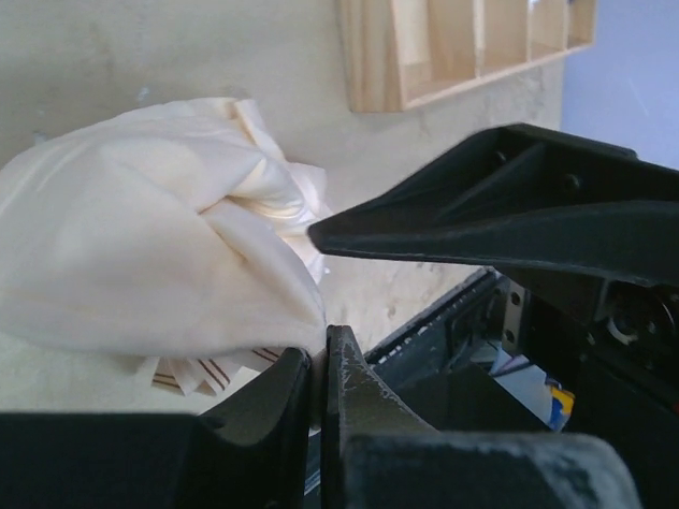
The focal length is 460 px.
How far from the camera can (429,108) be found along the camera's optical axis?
0.435 meters

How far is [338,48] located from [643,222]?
0.913 ft

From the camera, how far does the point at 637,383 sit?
142 millimetres

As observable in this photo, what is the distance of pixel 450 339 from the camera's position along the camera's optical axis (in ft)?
1.746

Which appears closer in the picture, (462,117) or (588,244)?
(588,244)

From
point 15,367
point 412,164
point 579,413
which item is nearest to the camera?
point 579,413

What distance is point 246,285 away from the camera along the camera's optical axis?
0.517ft

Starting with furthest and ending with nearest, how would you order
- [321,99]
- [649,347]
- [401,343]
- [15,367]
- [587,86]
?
1. [587,86]
2. [401,343]
3. [321,99]
4. [15,367]
5. [649,347]

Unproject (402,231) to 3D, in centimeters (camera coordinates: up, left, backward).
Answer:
(0.7, -1.8, -13.3)

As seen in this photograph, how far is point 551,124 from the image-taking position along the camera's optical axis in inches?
26.72

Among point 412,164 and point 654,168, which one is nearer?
point 654,168

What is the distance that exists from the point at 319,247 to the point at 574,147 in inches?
3.24

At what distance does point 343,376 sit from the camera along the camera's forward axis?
0.101 meters

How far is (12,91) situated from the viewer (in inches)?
7.90

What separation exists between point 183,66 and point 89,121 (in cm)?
6.0

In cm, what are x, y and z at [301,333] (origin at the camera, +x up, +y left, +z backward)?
(-2.4, 1.1, -14.1)

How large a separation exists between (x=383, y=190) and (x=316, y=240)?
0.274 metres

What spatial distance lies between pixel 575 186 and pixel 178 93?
0.685 ft

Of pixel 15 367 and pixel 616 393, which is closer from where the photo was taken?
pixel 616 393

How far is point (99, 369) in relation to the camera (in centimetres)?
24.9

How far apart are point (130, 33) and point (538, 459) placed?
262 millimetres

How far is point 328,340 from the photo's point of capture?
0.132 m

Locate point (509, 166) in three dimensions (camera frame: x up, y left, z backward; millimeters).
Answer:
(28, -55, -147)
